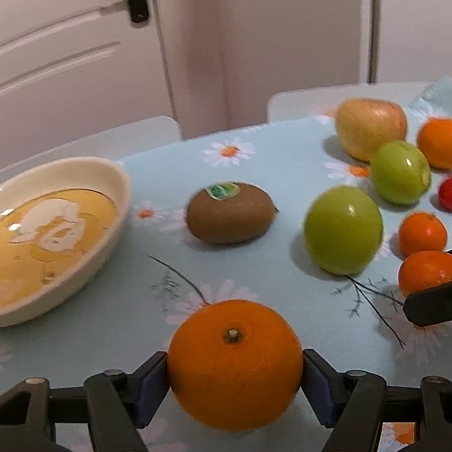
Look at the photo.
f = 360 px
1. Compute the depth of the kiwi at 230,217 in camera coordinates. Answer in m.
around 0.237 metres
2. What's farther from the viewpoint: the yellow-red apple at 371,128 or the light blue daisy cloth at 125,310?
the yellow-red apple
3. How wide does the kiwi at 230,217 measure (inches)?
around 1.8 inches
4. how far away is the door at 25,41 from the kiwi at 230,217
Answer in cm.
around 112.3 centimetres
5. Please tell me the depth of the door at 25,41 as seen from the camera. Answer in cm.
around 80.1 centimetres
